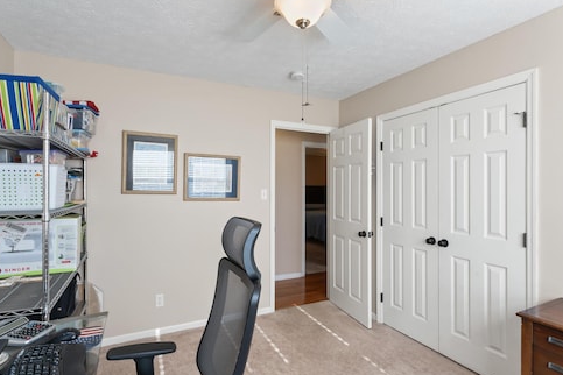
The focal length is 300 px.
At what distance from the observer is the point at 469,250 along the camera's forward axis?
7.31 feet

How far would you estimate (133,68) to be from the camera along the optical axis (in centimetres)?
264

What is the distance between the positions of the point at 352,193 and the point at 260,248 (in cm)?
112

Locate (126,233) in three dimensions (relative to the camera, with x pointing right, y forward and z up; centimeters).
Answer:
(-135, 266, -40)

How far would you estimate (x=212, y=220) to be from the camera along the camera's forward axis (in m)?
3.00

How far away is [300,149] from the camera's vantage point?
4.58 m

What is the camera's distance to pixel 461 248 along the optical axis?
228 cm

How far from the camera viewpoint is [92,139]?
2.54 metres

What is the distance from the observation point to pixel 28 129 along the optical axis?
136 centimetres

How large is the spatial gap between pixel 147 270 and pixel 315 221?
13.7 feet

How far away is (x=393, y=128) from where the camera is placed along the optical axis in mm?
2844

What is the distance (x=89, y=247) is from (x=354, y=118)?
9.37ft

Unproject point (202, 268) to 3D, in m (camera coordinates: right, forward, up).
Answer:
(-0.77, 2.96, -0.78)

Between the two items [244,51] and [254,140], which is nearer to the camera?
[244,51]

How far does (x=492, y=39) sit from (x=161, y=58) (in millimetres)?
2454

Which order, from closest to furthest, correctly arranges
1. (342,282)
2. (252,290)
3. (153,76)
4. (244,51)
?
(252,290), (244,51), (153,76), (342,282)

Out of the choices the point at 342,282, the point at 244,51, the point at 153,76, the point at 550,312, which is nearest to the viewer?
the point at 550,312

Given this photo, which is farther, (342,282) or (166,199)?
(342,282)

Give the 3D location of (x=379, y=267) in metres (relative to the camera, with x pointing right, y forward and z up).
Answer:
(0.96, 3.00, -0.78)

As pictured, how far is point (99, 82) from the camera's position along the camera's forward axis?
2.55 meters

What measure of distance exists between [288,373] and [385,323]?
121cm

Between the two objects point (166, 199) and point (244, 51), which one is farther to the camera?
point (166, 199)

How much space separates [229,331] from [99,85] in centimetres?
245
